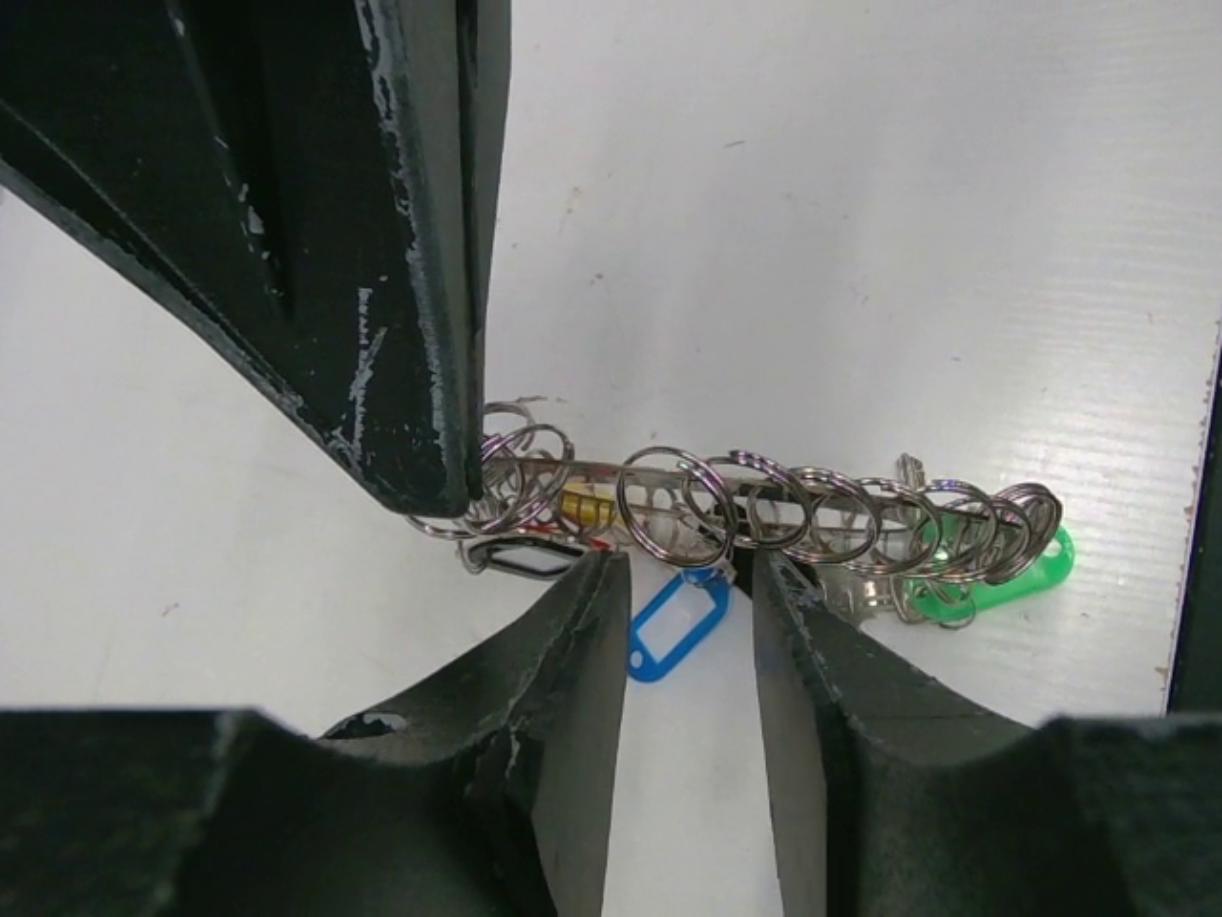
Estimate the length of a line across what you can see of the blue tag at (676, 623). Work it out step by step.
Actual size ≈ 2.1 cm
Endpoints: (652, 600), (696, 643)
Apparent size = √((696 - 652)² + (643 - 600)²) = 62 px
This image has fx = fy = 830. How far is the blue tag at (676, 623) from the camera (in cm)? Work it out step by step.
Distance = focal length · actual size / apparent size = 830 · 2.1 / 62 = 28.1 cm
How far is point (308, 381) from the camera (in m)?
0.112
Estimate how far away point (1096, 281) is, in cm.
25.3
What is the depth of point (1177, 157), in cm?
25.1
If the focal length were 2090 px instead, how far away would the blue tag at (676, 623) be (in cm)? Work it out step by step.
Distance = focal length · actual size / apparent size = 2090 · 2.1 / 62 = 70.8 cm
